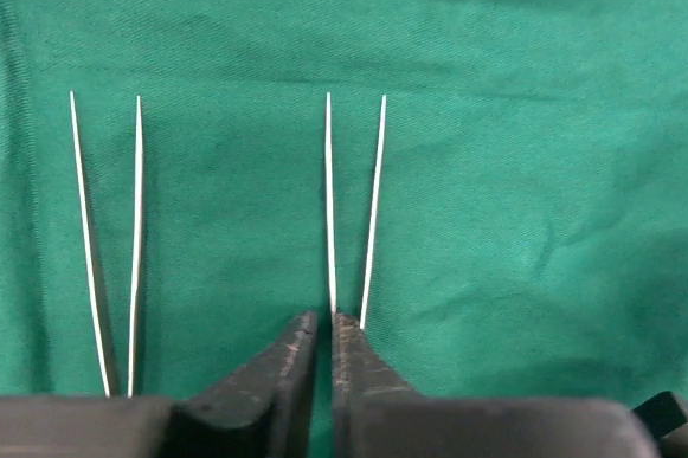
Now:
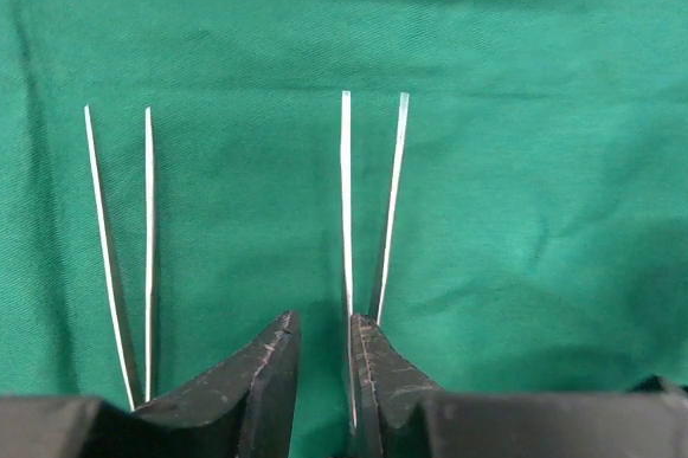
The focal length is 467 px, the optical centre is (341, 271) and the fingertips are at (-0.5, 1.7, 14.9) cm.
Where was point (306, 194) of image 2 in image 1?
[305, 193]
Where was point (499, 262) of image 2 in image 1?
[502, 269]
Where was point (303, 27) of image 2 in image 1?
[307, 17]
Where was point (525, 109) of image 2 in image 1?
[534, 111]
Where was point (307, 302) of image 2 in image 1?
[302, 306]
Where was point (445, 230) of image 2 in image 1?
[449, 235]
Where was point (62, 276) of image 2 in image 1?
[39, 275]
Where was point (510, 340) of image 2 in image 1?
[512, 350]
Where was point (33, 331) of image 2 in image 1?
[6, 334]
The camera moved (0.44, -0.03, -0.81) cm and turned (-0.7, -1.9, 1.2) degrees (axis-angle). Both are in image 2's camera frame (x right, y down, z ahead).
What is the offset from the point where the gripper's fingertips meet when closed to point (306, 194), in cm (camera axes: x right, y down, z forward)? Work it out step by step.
Same point in image 1: (305, 193)
Lens distortion: small
Without the rotation = (305, 193) rotated by (0.7, 1.9, -1.2) degrees = (319, 188)
Shift in x = 319 - 306 = 13 px
Pixels from centre = 319 - 341 = -22 px
Depth = (focal length * move right - pixels from centre * move ahead) / shift = (467 * 0.44 - (-22) * (-0.81)) / 13 = (205.48 - 17.82) / 13 = 187.66 / 13 = 14.4 cm
Right of the camera = (x - centre x) * depth / focal length = (306 - 341) * 14.4 / 467 = -1.1 cm
Down from the camera = (y - centre y) * depth / focal length = (194 - 271) * 14.4 / 467 = -2.4 cm
From the fingertips = (right, down, depth) - fingertips = (-1.1, -2.4, 14.4) - (-0.5, 1.7, 14.9) = (-0.6, -4.1, -0.5) cm
Between the fingers? no
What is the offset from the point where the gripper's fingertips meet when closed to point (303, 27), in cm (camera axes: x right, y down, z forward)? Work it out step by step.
Same point in image 1: (307, 17)
Lens distortion: small
Without the rotation = (307, 17) rotated by (0.7, 1.9, -1.2) degrees = (317, 11)
Shift in y = 11 - 27 = -16 px
Pixels from centre = 11 - 271 = -260 px
Depth = (focal length * move down - pixels from centre * move ahead) / shift = (467 * (-0.03) - (-260) * (-0.81)) / (-16) = (-14.01 - 210.6) / (-16) = -224.61 / (-16) = 14.0 cm
Right of the camera = (x - centre x) * depth / focal length = (303 - 341) * 14.0 / 467 = -1.1 cm
Down from the camera = (y - centre y) * depth / focal length = (27 - 271) * 14.0 / 467 = -7.3 cm
From the fingertips = (right, down, depth) - fingertips = (-1.1, -7.3, 14.0) - (-0.5, 1.7, 14.9) = (-0.6, -9.0, -0.9) cm
Between the fingers? no
